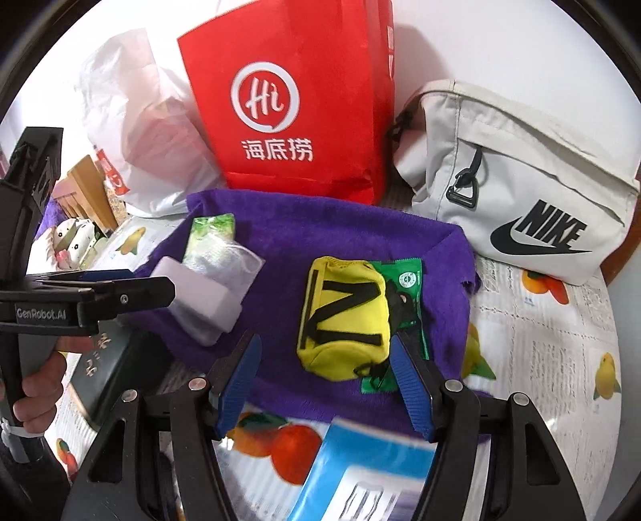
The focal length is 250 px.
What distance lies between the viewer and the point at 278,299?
9.38 inches

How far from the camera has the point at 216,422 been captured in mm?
60

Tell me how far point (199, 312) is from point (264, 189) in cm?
19.7

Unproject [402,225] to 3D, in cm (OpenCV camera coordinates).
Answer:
(8.2, -5.0, 25.1)

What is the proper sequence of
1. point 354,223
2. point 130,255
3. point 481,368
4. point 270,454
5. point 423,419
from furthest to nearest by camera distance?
point 130,255, point 354,223, point 481,368, point 270,454, point 423,419

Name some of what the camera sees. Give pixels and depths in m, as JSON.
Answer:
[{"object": "purple towel", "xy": [345, 225], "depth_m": 0.277}, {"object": "yellow pouch", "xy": [346, 317], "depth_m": 0.194}]

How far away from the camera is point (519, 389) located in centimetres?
15.7

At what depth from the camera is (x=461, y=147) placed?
194 millimetres

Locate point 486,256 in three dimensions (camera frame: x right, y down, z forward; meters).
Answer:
(0.186, -0.019, 0.243)

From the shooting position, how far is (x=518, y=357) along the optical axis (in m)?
0.176

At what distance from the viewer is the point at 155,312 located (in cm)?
20.9

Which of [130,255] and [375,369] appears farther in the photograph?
[130,255]

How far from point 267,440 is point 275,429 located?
0.013 metres

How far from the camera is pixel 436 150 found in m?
0.215

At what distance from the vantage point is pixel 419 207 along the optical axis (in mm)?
267

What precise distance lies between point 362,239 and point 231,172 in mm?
212

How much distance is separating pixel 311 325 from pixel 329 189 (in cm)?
16.2

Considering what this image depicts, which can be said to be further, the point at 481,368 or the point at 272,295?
the point at 272,295
